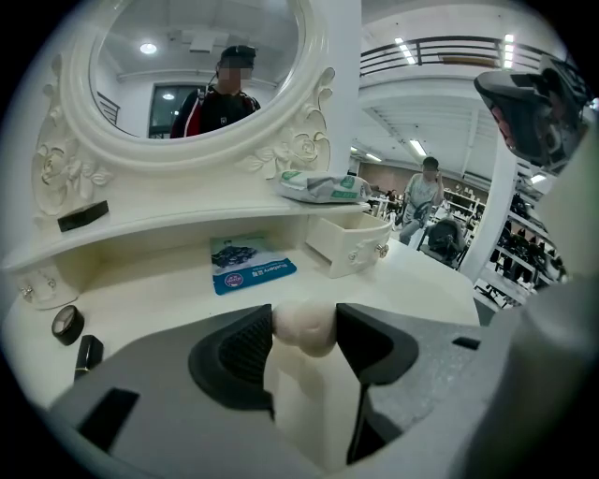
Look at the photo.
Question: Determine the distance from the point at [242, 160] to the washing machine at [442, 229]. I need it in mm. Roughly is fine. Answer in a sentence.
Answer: I can't find the washing machine in this picture.

